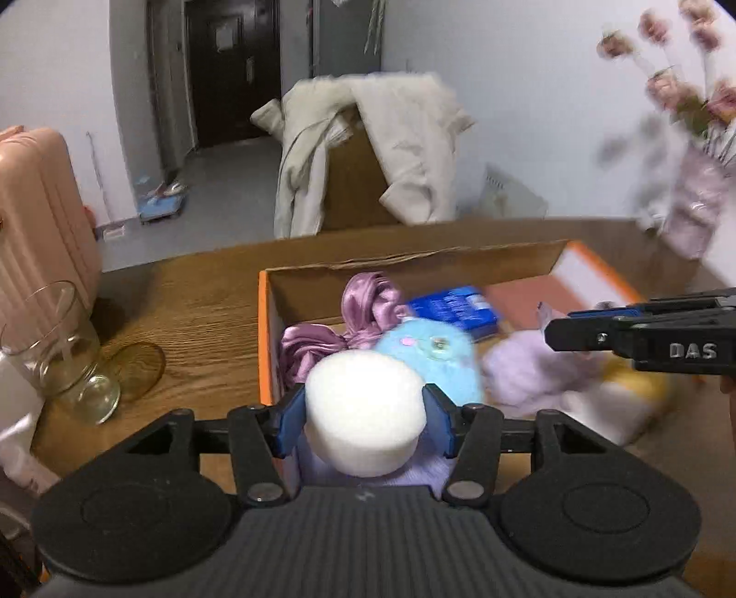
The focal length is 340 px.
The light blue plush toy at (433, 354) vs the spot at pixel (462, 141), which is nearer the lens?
light blue plush toy at (433, 354)
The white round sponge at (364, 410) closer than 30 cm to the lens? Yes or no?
Yes.
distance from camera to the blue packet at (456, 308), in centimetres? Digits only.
30.6
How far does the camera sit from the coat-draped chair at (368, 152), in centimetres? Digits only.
88.3
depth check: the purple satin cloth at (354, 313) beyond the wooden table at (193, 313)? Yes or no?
No.
